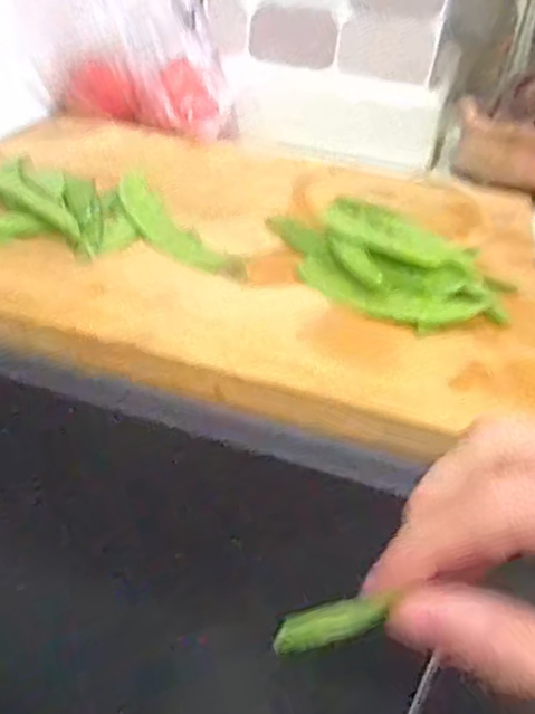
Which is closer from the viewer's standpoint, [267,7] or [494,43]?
[267,7]

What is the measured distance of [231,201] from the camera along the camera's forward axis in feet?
1.356

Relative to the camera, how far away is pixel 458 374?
296mm

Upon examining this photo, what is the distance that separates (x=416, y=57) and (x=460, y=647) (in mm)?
451

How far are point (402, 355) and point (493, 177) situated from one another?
0.919 ft

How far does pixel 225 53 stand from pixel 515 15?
0.327 metres

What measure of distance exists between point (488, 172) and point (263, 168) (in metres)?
0.178

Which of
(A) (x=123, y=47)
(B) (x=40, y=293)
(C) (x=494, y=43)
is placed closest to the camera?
(B) (x=40, y=293)

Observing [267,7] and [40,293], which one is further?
[267,7]

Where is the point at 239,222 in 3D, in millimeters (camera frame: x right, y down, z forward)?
(-16, -78, 390)

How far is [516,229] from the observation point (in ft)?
1.395

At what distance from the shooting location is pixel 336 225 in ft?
1.193

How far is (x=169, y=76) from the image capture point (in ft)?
1.588

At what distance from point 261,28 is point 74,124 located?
17.2cm

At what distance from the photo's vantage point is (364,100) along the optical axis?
53.9 centimetres

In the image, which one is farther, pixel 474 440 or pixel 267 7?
pixel 267 7

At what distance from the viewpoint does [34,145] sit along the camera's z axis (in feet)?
1.488

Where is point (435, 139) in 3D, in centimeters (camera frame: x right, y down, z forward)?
(12.9, -17.0, 52.9)

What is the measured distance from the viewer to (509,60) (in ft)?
2.311

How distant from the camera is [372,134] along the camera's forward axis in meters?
0.548

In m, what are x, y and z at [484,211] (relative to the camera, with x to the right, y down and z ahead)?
(0.137, -0.094, 0.441)

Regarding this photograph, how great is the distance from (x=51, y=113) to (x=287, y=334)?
328 mm

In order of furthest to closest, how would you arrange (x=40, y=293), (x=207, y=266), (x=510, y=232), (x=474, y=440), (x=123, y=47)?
(x=123, y=47) > (x=510, y=232) > (x=207, y=266) > (x=40, y=293) > (x=474, y=440)
